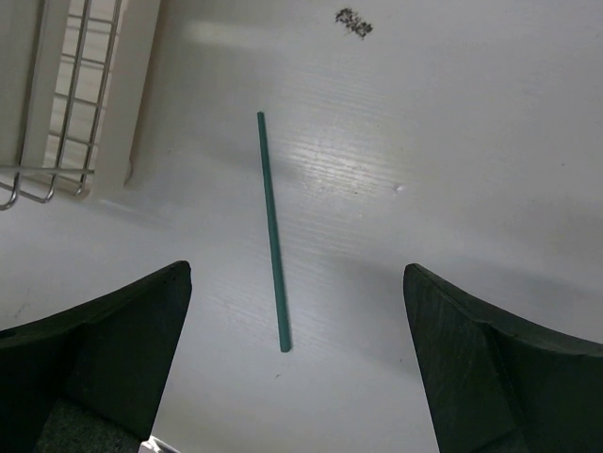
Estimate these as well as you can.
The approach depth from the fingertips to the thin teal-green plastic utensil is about 4.0 inches.
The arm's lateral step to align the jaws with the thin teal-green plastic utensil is 1.0 inches left.
